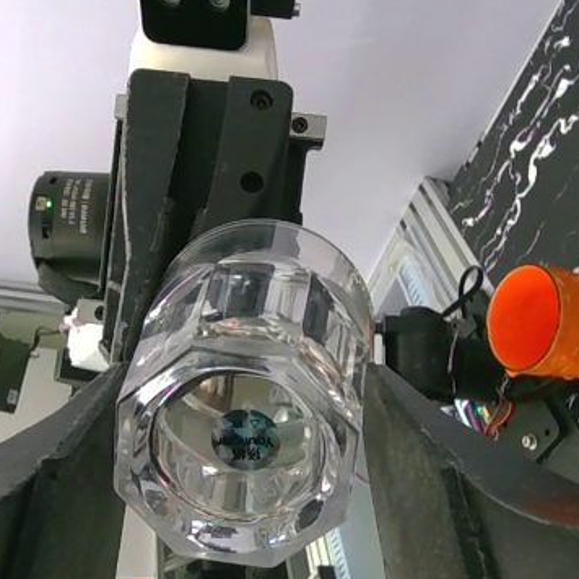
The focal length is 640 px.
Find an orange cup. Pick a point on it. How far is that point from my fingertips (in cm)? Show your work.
Where the fingertips would meet: at (249, 369), depth ~ 14.9 cm
Orange cup: at (566, 324), depth ~ 47.7 cm
Ahead = object depth - fingertip depth = 47.7 - 14.9 = 32.8 cm
Right of the fingertips ~ 23.5 cm
Down from the fingertips ~ 0.9 cm
Total distance = sqrt(ahead**2 + right**2 + down**2) = sqrt(32.8**2 + 23.5**2 + 0.9**2) = 40.4 cm
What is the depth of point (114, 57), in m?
0.697
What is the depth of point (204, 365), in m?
0.121
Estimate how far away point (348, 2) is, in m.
0.687
